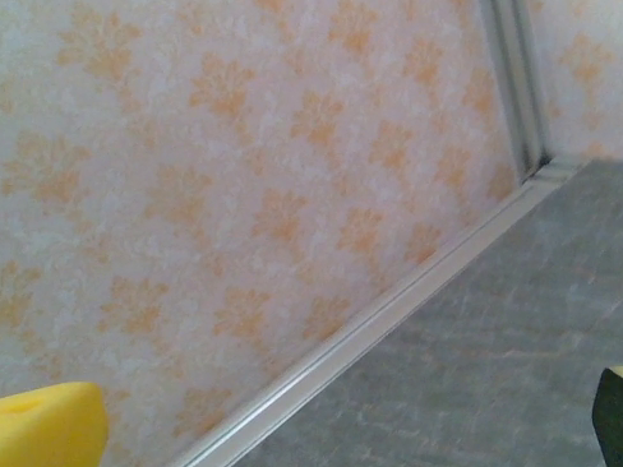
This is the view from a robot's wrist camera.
Input: how far away is the spot at (x=54, y=45) from the camera in this shot
Output: 342 mm
Input: Is the spot at (x=10, y=365) further away from the camera than the spot at (x=78, y=434)? Yes or no?
Output: yes
Input: How do the spot at (x=1, y=438) and the spot at (x=336, y=126) compare, which is closer to the camera?
Output: the spot at (x=1, y=438)
Input: Would the spot at (x=65, y=163) be more than 450 mm from the camera in this shot? Yes or no?
Output: no
Input: Find the real distance, not the image one, between the spot at (x=65, y=163) and the spot at (x=10, y=365).
Output: 149 mm
Input: Need depth of the spot at (x=271, y=68) from the camera.
Output: 425 mm
